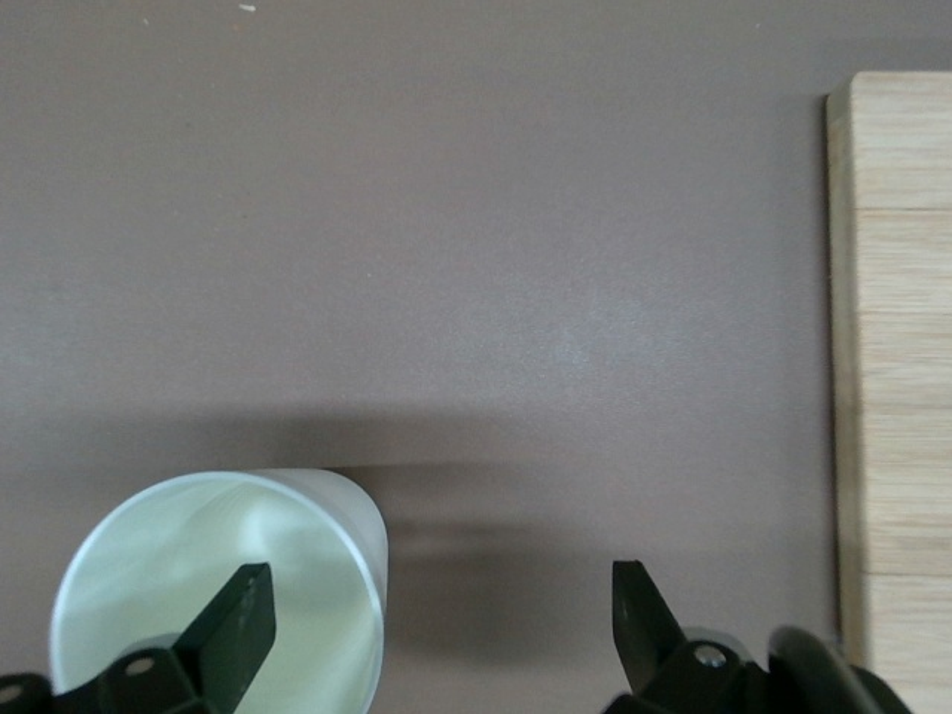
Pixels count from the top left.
Question: Pushed sideways the short way to the frame's border, which border does the cup near (150, 565) hit, right or left?
Answer: Left.

Question: During a right-to-left gripper sweep in the camera's view, is the cup near (150, 565) reached before or after the gripper's present spot?
Answer: After.

